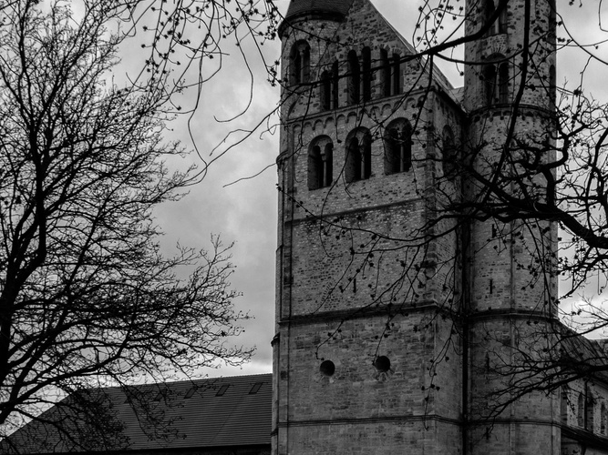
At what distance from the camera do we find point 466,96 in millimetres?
42519

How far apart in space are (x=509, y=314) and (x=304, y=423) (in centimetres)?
912

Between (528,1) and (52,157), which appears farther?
(52,157)

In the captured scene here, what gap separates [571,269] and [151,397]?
9.16m

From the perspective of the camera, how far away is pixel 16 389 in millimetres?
15697

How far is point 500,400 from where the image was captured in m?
41.4

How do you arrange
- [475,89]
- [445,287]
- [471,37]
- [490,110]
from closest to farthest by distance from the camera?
[471,37] < [490,110] < [445,287] < [475,89]

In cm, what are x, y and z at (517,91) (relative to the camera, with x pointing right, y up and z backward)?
(106, 68, -528)

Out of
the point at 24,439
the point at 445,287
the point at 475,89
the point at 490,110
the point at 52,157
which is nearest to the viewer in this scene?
the point at 490,110

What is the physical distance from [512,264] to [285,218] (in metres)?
9.60

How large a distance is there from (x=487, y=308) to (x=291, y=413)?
346 inches

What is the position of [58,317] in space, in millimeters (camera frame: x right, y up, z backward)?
(-3444, -1265, -15563)

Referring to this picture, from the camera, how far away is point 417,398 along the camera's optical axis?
40.1 metres

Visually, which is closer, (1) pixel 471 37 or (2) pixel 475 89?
(1) pixel 471 37

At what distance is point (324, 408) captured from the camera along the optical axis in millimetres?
42177

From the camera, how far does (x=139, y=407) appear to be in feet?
67.0

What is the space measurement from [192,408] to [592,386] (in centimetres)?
2220

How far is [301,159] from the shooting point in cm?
4507

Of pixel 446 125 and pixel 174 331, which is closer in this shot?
pixel 174 331

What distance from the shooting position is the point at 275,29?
5.42 m

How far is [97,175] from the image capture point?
55.2ft

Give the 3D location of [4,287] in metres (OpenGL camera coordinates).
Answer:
(-4.15, -0.83, -15.37)

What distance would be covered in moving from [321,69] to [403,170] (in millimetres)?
35936
